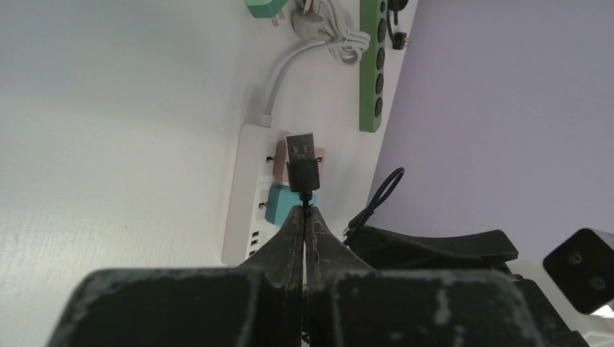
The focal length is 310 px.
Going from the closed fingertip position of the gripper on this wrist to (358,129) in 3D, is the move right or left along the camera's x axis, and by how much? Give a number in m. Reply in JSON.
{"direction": "right", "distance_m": 0.099}

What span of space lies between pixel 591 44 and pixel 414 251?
0.76m

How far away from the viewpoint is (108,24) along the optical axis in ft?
0.62

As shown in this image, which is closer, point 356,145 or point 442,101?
point 356,145

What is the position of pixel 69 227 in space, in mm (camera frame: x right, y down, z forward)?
(-152, 34, 196)

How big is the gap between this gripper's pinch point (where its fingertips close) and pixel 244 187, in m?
0.18

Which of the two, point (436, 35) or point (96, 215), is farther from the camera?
point (436, 35)

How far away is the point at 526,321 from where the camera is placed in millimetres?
31

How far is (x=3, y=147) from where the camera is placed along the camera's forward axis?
6.31 inches

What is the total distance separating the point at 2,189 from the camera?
0.16m

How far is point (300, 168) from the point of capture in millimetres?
136

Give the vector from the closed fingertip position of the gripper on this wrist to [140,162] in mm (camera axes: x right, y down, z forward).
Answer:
(-123, -27, 79)

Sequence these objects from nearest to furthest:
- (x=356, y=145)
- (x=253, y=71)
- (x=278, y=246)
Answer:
1. (x=278, y=246)
2. (x=253, y=71)
3. (x=356, y=145)

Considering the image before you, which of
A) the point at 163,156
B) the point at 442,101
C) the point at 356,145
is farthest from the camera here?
the point at 442,101

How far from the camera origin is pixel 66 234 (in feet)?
0.64

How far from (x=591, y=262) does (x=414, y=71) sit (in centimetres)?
69.3

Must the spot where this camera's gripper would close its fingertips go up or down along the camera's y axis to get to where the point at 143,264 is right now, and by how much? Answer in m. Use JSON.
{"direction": "down", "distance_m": 0.055}

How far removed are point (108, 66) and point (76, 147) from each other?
54 mm

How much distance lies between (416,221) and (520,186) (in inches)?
9.36

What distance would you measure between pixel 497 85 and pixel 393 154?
28.1cm

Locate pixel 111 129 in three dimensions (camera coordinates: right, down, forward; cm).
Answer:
(-13.1, -3.0, 20.5)

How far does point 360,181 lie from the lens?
0.70 m

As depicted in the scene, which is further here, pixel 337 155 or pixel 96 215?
pixel 337 155

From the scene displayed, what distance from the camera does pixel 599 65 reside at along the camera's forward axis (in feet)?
2.07

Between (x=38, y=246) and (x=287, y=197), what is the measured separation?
0.651ft

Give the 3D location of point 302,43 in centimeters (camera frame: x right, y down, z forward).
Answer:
(-0.8, -15.7, 37.3)

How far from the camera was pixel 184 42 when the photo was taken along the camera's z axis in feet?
0.77
